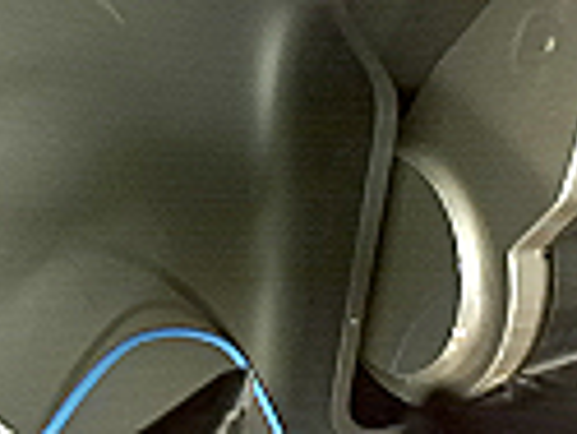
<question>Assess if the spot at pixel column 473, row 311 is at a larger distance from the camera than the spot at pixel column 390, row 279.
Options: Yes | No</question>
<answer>No</answer>
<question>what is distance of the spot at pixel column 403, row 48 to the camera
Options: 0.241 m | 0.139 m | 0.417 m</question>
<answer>0.241 m</answer>
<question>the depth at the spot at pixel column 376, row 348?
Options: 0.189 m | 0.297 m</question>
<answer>0.189 m</answer>
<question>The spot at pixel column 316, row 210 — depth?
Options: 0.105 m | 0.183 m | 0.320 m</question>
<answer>0.183 m</answer>
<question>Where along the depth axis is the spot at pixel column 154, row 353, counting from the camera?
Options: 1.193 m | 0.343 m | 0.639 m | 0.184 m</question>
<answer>0.184 m</answer>
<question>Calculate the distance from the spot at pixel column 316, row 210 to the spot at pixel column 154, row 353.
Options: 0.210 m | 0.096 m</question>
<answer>0.096 m</answer>
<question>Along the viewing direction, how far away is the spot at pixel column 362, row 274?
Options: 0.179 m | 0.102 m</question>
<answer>0.179 m</answer>
